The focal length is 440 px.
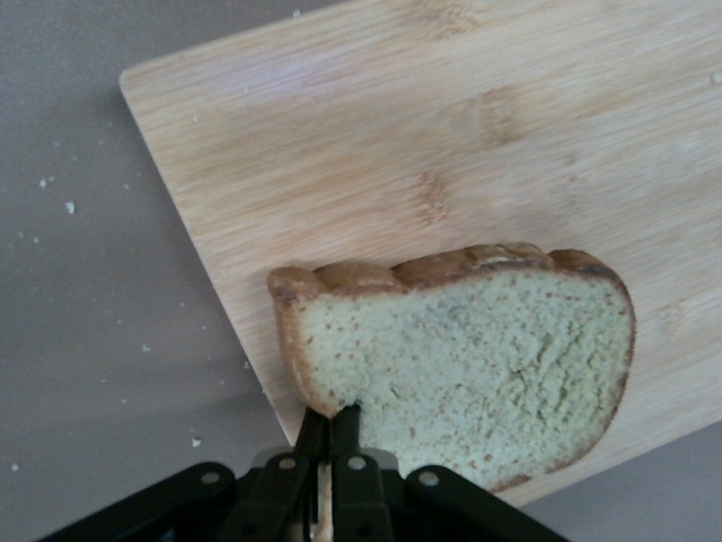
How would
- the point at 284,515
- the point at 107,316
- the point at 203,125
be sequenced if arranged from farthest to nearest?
the point at 107,316 > the point at 203,125 > the point at 284,515

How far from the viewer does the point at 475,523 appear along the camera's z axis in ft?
0.31

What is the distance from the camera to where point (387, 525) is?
88mm

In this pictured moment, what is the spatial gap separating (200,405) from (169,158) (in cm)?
10.0

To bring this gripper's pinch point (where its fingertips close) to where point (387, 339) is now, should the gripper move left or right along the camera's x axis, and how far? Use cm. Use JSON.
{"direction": "right", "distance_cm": 1.9}

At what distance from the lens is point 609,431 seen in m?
0.22

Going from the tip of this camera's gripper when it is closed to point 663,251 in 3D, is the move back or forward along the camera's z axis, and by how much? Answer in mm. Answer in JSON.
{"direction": "forward", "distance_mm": 20}

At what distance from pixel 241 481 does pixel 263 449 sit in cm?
7.6

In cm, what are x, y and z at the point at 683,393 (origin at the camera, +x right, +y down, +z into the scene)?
(16.3, 6.2, 22.1)

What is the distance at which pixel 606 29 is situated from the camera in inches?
5.73

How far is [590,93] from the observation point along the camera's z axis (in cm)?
15.2

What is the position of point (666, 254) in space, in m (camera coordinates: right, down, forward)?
(0.129, -0.008, 0.185)

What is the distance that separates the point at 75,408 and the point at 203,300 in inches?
2.61

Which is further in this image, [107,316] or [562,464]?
[562,464]

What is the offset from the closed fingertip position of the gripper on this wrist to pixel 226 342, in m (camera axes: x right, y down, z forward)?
(-0.043, -0.033, 0.006)

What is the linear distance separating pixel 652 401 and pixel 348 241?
0.18m

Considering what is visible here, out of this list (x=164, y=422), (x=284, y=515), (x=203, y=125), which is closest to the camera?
(x=284, y=515)

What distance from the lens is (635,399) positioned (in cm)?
21.4

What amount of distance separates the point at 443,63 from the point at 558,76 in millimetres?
42

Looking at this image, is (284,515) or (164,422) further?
(164,422)

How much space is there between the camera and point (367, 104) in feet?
0.45

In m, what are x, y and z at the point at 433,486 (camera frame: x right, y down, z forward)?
(0.017, 0.052, 0.106)

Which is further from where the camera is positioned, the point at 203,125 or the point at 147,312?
the point at 147,312

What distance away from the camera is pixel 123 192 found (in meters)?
0.14

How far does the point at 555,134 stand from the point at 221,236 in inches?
4.77

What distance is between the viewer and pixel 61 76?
128mm

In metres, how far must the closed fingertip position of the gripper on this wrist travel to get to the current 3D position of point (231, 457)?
0.06
